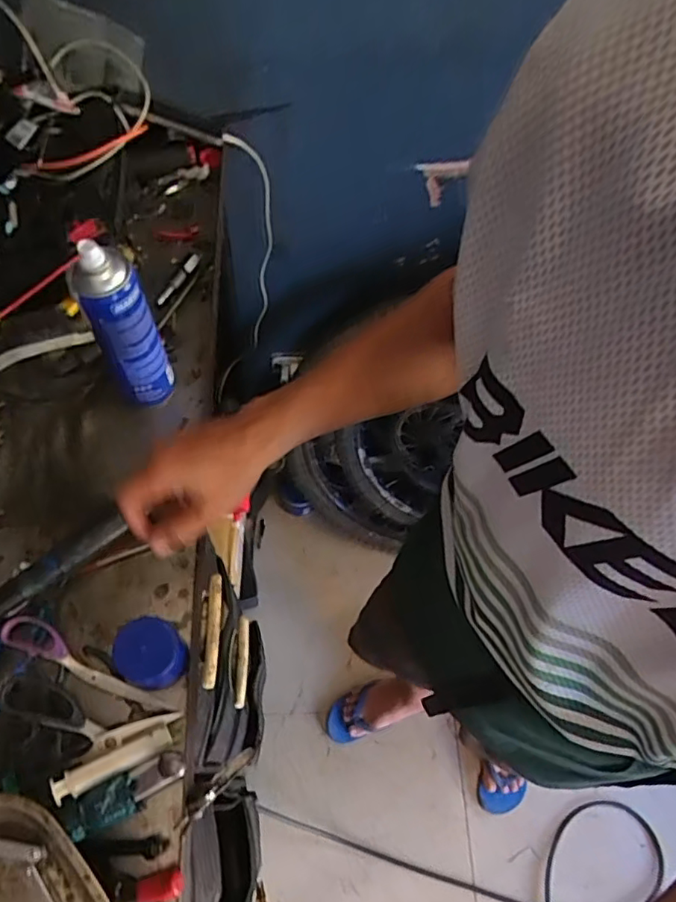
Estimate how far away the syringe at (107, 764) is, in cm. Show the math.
Endpoints: (49, 783), (180, 720)
True size ≈ 13.3 cm
Size in pixels = √((180 − 49)² + (783 − 720)²) = 145 px
Focal length ≈ 570 px
Depth = focal length × true size / size in pixels = 570 × 13.3 / 145 = 52.3 cm
